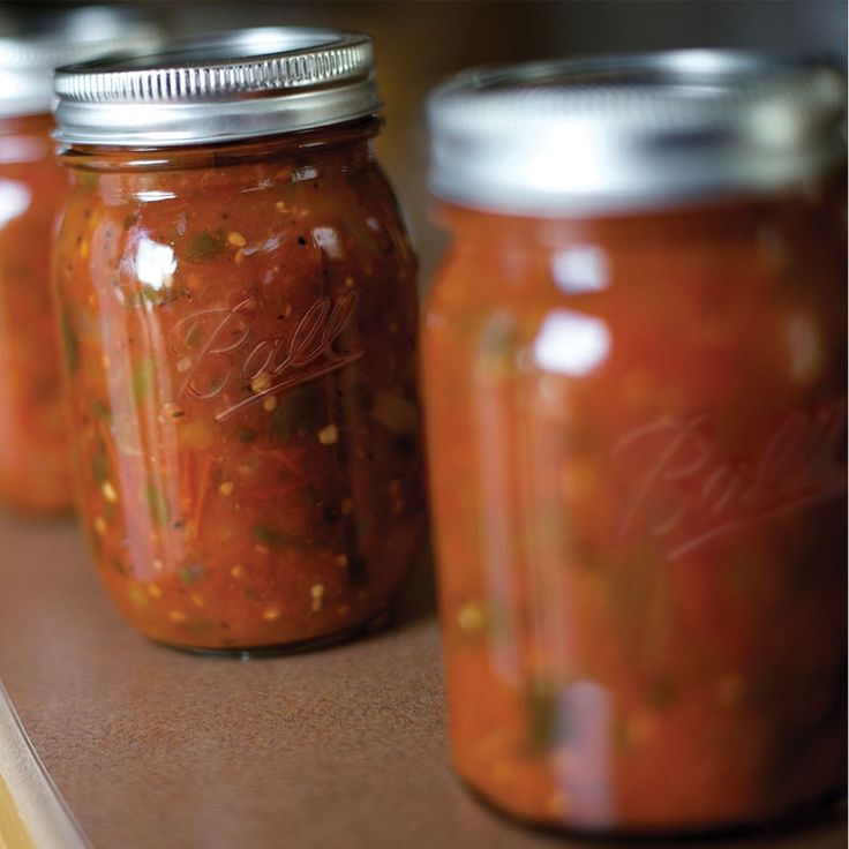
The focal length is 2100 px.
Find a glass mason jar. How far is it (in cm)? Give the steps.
Location: (643, 437)
Endpoints: (637, 57), (648, 829)
Span in the image = sqrt((648 - 637)^2 + (829 - 57)^2) = 772 px
Real span ≈ 13.6 cm
Depth = focal length * real span / span in the image = 2100 * 13.6 / 772 = 37.0 cm
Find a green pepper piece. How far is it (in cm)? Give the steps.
Location: (541, 715)
Endpoints: (540, 678), (541, 752)
Span in the image = sqrt((541 - 540)^2 + (752 - 678)^2) = 74 px
Real span ≈ 1.3 cm
Depth = focal length * real span / span in the image = 2100 * 1.3 / 74 = 36.9 cm
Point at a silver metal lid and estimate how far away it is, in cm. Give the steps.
Location: (632, 129)
Endpoints: (431, 147), (843, 115)
Span in the image = sqrt((843 - 431)^2 + (147 - 115)^2) = 413 px
Real span ≈ 7.0 cm
Depth = focal length * real span / span in the image = 2100 * 7.0 / 413 = 35.6 cm
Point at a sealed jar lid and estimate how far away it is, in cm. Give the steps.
Location: (218, 89)
Endpoints: (57, 107), (373, 70)
Span in the image = sqrt((373 - 57)^2 + (107 - 70)^2) = 318 px
Real span ≈ 6.7 cm
Depth = focal length * real span / span in the image = 2100 * 6.7 / 318 = 44.2 cm
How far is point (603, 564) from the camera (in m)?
0.371
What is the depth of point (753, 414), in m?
0.363
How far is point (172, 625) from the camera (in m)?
0.481
